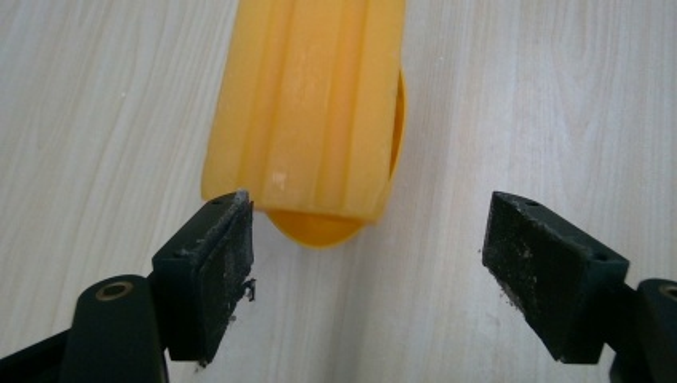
Query: So how far away from us is pixel (583, 299) in this picture? Round it.
Result: It's 7 cm away.
Query: Which is the far one, pixel (417, 75) or pixel (417, 331)?
Result: I'd go with pixel (417, 75).
Query: Which sits further from the lens, pixel (433, 302) or pixel (178, 201)?
Result: That would be pixel (178, 201).
Query: What's the camera depth reading for pixel (374, 299)? Round it.
Result: About 20 cm.
Query: Is pixel (503, 331) at less than 26 cm from the camera?
Result: Yes
Query: What is the true 3D distance from pixel (417, 75) to pixel (417, 331)? Round it.
Result: Best guess: 16 cm.
